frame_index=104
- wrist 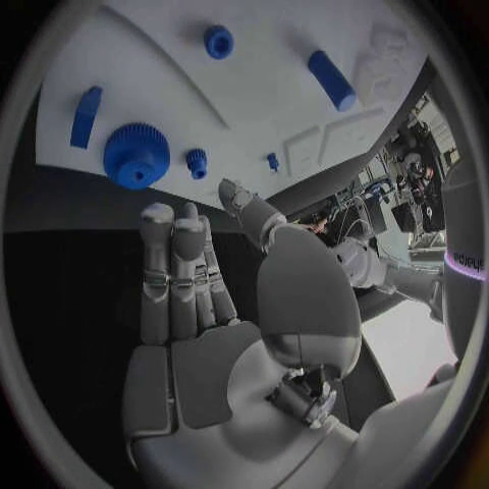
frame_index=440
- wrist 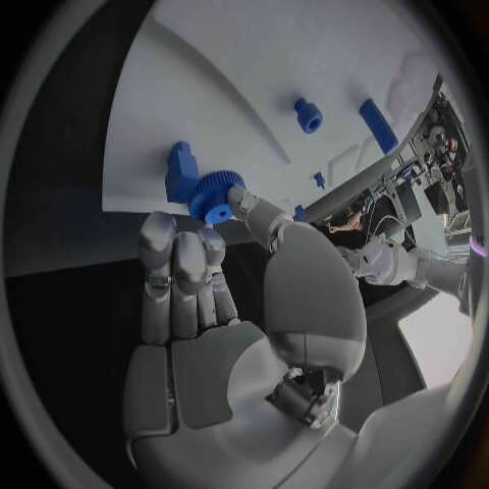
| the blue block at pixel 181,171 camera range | 6 cm |
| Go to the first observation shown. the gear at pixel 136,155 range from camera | 8 cm |
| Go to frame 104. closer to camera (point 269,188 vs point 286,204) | point 269,188 |
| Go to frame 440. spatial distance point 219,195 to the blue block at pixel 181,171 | 5 cm |
